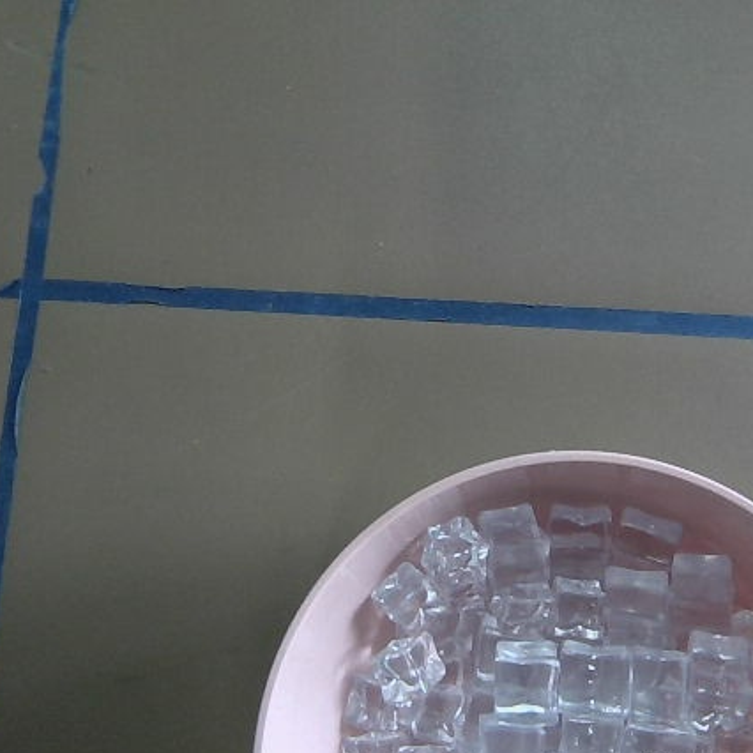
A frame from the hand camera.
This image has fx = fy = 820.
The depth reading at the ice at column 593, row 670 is 29 centimetres.
